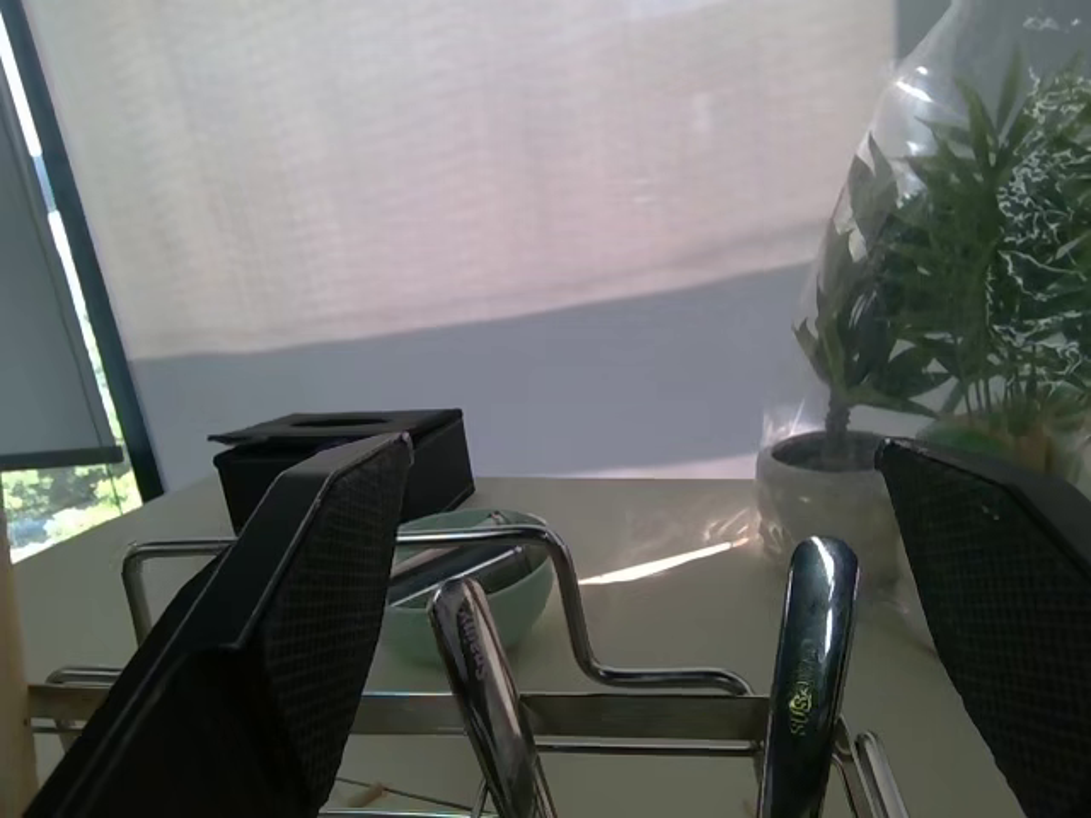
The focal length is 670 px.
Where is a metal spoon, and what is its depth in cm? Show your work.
Location: (810, 655)
Opposite edges: (774, 674), (843, 684)
Span in pixels = √((843 - 774)² + (684 - 674)²) = 70 px
True span ≈ 1.0 cm
Distance from the camera = focal length · true span / span in pixels = 670 · 1.0 / 70 = 9.6 cm
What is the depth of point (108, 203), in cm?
99.7
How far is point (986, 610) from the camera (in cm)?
7.6
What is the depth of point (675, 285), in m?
0.764
